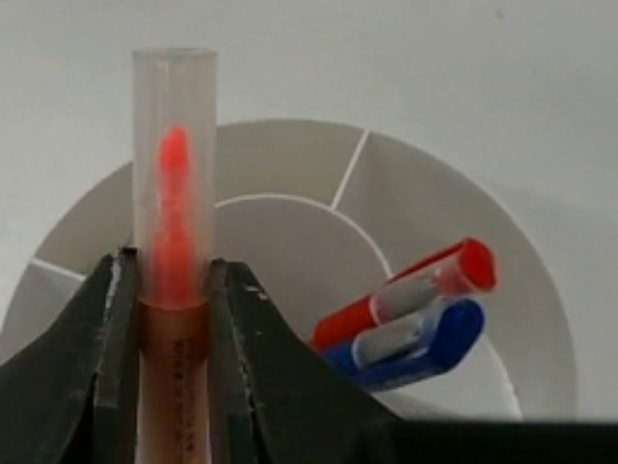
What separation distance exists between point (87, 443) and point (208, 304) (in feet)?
0.18

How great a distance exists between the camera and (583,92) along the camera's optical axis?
40.2cm

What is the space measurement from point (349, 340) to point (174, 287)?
0.08 m

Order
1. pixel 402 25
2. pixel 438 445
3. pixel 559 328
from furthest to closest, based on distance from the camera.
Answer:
pixel 402 25 → pixel 559 328 → pixel 438 445

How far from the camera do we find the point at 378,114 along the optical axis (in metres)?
0.40

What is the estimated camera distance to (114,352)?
0.10 meters

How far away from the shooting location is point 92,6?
441 mm

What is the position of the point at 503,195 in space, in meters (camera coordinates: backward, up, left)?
(-0.377, 0.015, -0.073)

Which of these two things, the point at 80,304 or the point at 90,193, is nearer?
the point at 80,304

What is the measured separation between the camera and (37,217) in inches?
14.98

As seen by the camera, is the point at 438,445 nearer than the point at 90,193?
Yes

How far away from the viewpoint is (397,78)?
0.41 meters

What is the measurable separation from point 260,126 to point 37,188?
14.7 cm

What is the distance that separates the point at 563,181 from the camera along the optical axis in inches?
14.96

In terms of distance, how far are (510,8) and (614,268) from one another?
5.16 inches

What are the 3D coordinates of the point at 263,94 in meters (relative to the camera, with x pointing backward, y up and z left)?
(-0.409, 0.059, 0.020)

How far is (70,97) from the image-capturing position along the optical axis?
16.21 inches

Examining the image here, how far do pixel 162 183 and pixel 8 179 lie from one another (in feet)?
0.91

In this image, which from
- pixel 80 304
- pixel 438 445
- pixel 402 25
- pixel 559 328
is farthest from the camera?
pixel 402 25

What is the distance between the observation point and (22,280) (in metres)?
0.26

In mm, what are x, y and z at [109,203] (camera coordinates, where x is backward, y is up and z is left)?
(-272, 8, 58)

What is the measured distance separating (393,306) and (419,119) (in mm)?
209
